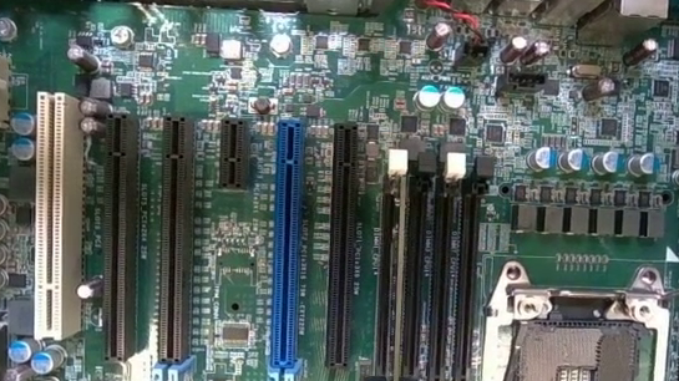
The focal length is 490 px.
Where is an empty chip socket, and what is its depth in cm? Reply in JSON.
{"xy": [572, 372], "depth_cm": 19.4}
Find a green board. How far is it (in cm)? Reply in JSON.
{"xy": [231, 288], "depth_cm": 18.7}
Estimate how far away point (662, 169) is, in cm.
19.4
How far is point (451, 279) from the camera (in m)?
0.190
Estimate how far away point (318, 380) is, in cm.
19.1
